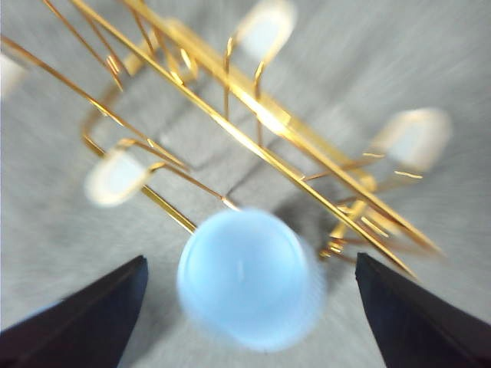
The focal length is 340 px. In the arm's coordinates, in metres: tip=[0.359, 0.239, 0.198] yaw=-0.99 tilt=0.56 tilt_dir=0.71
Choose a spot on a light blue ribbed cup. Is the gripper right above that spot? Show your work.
Light blue ribbed cup: at (251, 283)
Where the gripper would land: (257, 263)
Gap right in the picture ≈ -0.003 m
Gap up in the picture ≈ -0.008 m
Picture right, in the arm's axes = (cos(yaw), sin(yaw)) = (cos(-0.99), sin(-0.99)) = (0.549, -0.836)
Picture up, in the arm's axes = (-sin(yaw), cos(yaw)) = (0.836, 0.549)
Move = gap right × picture right + gap up × picture up = -0.003 × (0.549, -0.836) + (-0.008) × (0.836, 0.549) = (-0.008, -0.002) m
Goal = tip + move = (0.359, 0.239) + (-0.008, -0.002) = (0.351, 0.237) m
Distance to move = √((-0.008)² + (-0.002)²) = 0.008 m
Lined up (within 0.02 m)? 0.008 < 0.02, so yes
